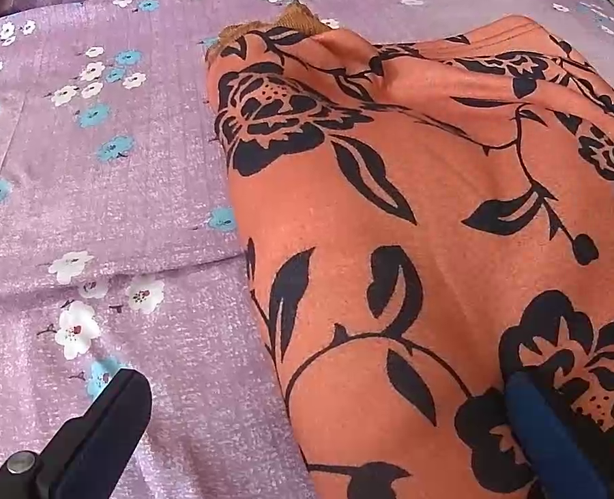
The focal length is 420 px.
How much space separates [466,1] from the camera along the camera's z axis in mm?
348

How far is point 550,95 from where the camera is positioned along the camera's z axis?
183mm

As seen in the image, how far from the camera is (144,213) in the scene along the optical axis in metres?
0.195

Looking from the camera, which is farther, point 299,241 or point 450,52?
point 450,52

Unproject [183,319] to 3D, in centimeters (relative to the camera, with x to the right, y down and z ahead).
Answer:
(-5.0, 2.8, 16.1)

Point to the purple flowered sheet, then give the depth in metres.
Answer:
(53, 192), 0.205 metres

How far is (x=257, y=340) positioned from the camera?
0.511 feet

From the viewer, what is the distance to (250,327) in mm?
159

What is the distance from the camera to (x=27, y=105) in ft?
0.867

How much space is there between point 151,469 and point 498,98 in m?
0.223

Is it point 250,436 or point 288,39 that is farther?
point 288,39

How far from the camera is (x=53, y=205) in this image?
20.0 cm

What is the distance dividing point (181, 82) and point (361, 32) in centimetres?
14.5

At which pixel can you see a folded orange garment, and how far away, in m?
[463, 226], 0.118 m

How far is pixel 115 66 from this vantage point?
11.17 inches

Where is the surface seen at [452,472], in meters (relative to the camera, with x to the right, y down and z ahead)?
(0.032, 0.049, 0.079)

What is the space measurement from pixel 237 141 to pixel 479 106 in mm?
111

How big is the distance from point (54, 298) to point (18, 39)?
0.359m

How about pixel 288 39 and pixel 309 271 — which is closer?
pixel 309 271
